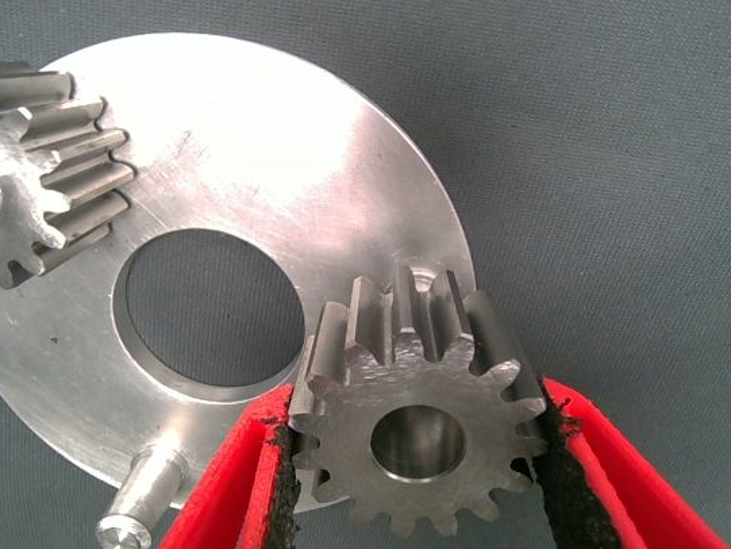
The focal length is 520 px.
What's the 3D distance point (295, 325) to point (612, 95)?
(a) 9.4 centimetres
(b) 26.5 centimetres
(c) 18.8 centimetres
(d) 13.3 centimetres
a
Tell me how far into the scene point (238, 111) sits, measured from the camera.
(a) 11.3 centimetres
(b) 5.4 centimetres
a
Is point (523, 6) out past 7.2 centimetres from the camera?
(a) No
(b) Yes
b
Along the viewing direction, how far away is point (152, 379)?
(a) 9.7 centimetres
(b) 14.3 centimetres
b
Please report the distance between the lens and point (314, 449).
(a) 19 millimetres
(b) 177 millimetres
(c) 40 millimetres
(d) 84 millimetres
d
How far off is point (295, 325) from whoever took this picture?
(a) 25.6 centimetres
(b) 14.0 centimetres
b
